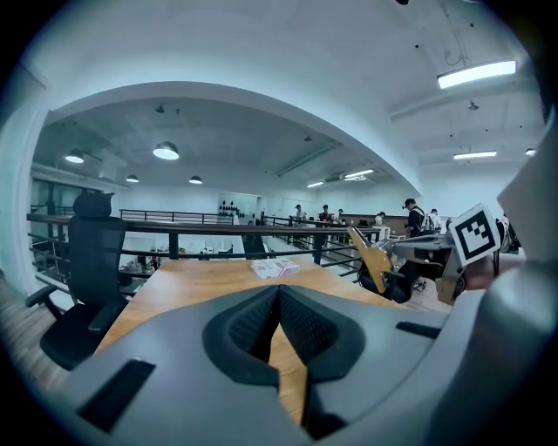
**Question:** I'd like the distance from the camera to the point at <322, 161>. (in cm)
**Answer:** About 532.9 centimetres.

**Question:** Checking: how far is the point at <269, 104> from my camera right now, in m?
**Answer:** It's 1.074 metres away.

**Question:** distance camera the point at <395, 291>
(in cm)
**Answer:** The depth is 103.0 centimetres.

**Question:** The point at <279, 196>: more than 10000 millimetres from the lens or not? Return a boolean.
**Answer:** False

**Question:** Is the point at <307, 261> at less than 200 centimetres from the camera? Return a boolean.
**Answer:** True

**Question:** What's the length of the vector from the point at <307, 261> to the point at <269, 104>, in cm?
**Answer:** About 154.0 centimetres.

